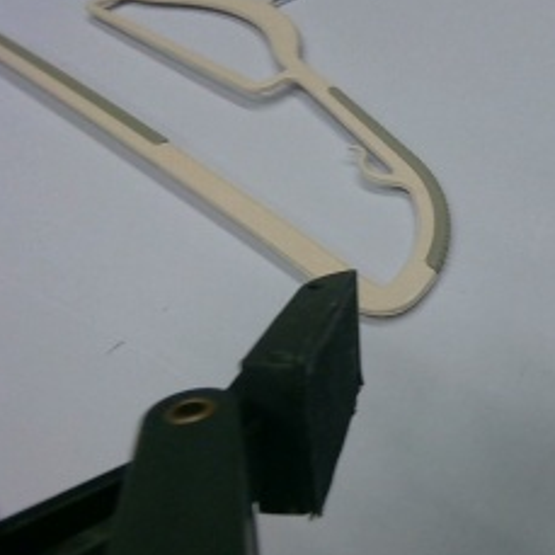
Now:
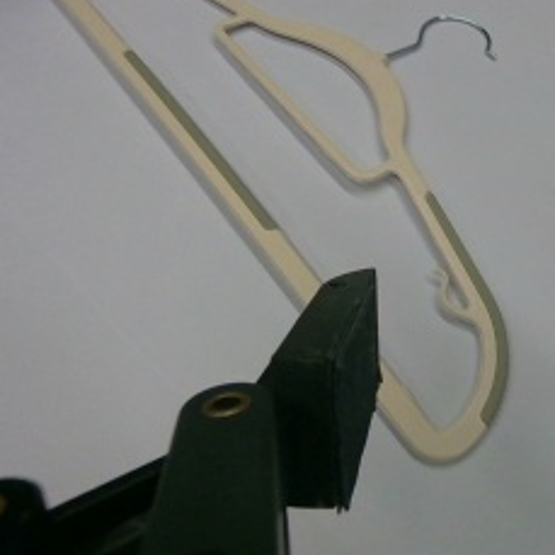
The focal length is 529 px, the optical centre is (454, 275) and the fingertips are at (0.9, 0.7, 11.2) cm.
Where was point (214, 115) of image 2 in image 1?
[93, 71]
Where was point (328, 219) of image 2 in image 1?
[226, 130]
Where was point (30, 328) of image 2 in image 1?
out of view
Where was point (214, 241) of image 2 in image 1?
[97, 166]
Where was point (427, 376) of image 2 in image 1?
[360, 245]
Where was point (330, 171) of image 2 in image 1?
[226, 96]
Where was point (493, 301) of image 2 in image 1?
[417, 160]
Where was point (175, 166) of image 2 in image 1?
[50, 115]
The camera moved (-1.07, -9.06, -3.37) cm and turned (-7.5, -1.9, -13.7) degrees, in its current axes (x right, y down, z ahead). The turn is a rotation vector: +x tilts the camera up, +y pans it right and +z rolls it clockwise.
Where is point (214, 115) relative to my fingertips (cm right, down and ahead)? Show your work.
In image 1: (93, 71)
Lens distortion: small
With the camera's turn undone = (93, 71) rotated by (7.5, 1.9, 13.7) degrees = (163, -92)
Shift in y = -92 - 115 = -207 px
Pixels from centre = -92 - 275 = -367 px
Depth = (focal length · move down - pixels from centre · move ahead) / shift = (529 · (-9.06) - (-367) · (-3.37)) / (-207) = (-4792.74 - 1236.79) / (-207) = -6029.53 / (-207) = 29.1 cm
Right of the camera = (x - centre x) · depth / focal length = (214 - 454) · 29.1 / 529 = -13.2 cm
Down from the camera = (y - centre y) · depth / focal length = (115 - 275) · 29.1 / 529 = -8.8 cm
Offset = (right, down, depth) - fingertips = (-13.2, -8.8, 29.1) - (0.9, 0.7, 11.2) = (-14.1, -9.5, 17.9) cm
Would closing now pinch that exact spot? no
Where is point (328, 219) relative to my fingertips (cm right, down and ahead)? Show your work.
In image 1: (226, 130)
Lens distortion: small
With the camera's turn undone = (226, 130) rotated by (7.5, 1.9, 13.7) degrees = (286, 4)
Shift in y = 4 - 219 = -215 px
Pixels from centre = 4 - 275 = -271 px
Depth = (focal length · move down - pixels from centre · move ahead) / shift = (529 · (-9.06) - (-271) · (-3.37)) / (-215) = (-4792.74 - 913.27) / (-215) = -5706.01 / (-215) = 26.5 cm
Right of the camera = (x - centre x) · depth / focal length = (328 - 454) · 26.5 / 529 = -6.3 cm
Down from the camera = (y - centre y) · depth / focal length = (219 - 275) · 26.5 / 529 = -2.8 cm
Offset = (right, down, depth) - fingertips = (-6.3, -2.8, 26.5) - (0.9, 0.7, 11.2) = (-7.2, -3.5, 15.3) cm
Would closing now pinch that exact spot? no
